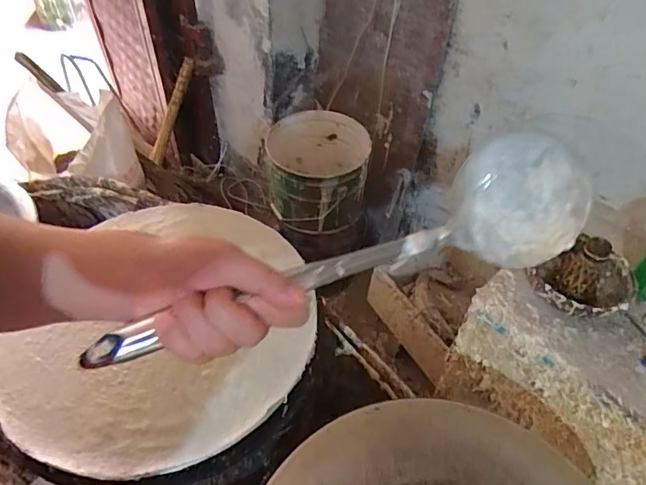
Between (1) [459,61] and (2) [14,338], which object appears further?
(1) [459,61]

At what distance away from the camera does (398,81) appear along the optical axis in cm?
135.2

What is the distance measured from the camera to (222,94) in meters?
1.790

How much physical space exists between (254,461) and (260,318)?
40.6cm

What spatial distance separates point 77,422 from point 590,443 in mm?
636

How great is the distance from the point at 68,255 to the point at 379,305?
118.6 centimetres

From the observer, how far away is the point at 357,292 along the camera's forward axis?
173.9 cm

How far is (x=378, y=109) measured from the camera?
1.468 meters

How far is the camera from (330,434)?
0.522 m

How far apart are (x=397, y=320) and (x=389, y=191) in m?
0.496

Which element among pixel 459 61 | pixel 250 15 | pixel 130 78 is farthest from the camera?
pixel 130 78

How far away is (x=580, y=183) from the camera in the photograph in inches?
12.52

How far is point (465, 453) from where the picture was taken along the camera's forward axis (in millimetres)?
501

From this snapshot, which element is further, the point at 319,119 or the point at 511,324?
the point at 319,119

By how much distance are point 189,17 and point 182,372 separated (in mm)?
1437

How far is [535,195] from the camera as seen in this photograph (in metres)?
0.343

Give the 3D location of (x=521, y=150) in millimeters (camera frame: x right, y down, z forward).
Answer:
(144, -67, 346)

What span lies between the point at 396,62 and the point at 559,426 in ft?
3.367

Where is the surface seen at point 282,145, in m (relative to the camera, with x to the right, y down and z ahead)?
(-0.138, -0.333, 1.683)

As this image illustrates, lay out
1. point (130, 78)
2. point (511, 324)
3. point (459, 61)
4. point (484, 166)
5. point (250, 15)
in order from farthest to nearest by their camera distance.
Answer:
point (130, 78) > point (250, 15) > point (459, 61) > point (511, 324) > point (484, 166)

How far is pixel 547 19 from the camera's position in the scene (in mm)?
1039

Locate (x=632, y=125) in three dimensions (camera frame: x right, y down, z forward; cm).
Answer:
(67.4, -25.4, 103.2)

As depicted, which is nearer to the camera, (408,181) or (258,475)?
(258,475)
